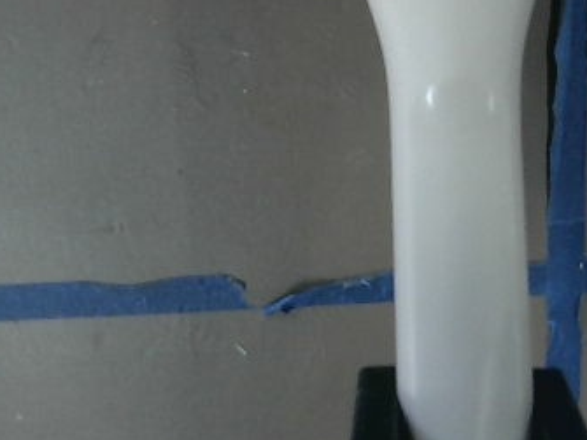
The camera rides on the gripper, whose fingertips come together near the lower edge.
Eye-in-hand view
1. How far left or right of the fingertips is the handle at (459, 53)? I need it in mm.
left: 2
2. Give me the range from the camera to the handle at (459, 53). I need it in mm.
137
